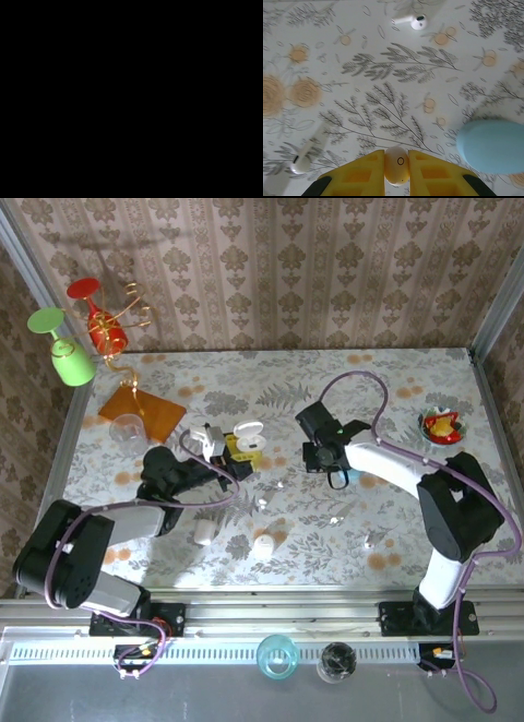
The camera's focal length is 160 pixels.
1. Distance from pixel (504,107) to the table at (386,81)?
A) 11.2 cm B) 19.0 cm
A
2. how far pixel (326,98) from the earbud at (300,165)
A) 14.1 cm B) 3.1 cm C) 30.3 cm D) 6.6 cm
D
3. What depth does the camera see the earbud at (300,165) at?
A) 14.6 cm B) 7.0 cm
A
